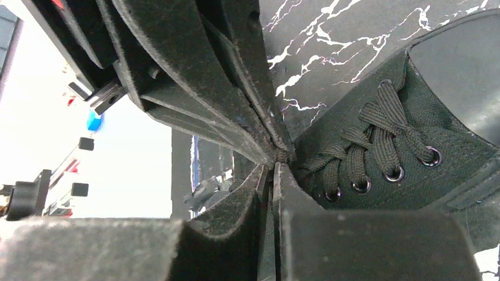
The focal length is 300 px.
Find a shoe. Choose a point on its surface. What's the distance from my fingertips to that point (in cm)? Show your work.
Where the fingertips would meet: at (270, 169), depth ≈ 14.9 cm
Shoe: at (444, 125), depth ≈ 13.0 cm
Forward = object depth - fingertip depth = 13.0 - 14.9 = -1.9 cm
Right of the fingertips ≈ 7.8 cm
Down from the fingertips ≈ -2.1 cm
Distance = √(forward² + right² + down²) = √((-1.9)² + 7.8² + (-2.1)²) = 8.3 cm
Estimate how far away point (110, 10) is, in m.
0.08
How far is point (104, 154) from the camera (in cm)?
60.8
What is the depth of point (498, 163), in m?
0.12
